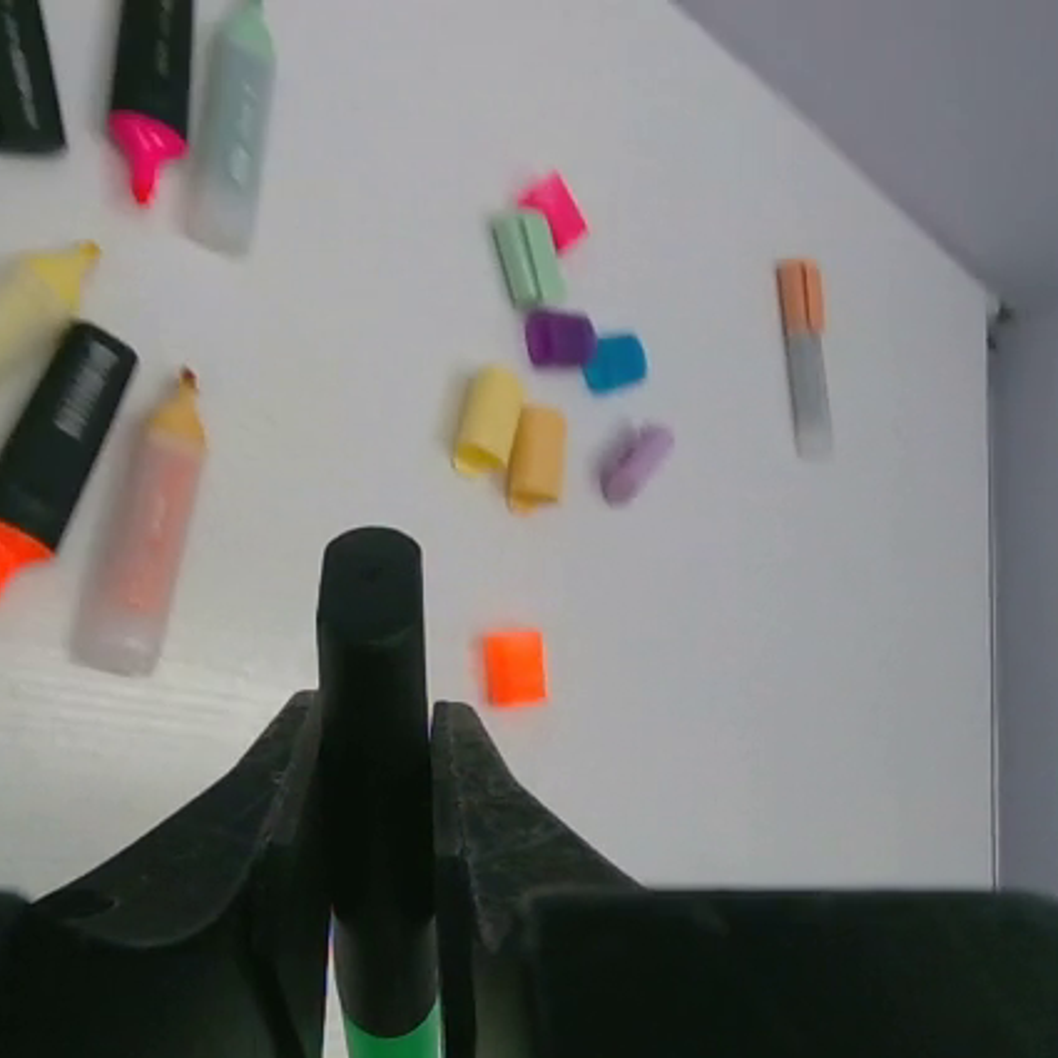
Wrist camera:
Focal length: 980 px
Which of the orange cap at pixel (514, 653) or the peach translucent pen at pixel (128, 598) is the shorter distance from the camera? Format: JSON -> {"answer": "peach translucent pen"}
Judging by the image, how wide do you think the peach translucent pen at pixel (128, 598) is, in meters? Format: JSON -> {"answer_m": 0.02}
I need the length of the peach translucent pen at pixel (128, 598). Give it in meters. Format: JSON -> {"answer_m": 0.10}
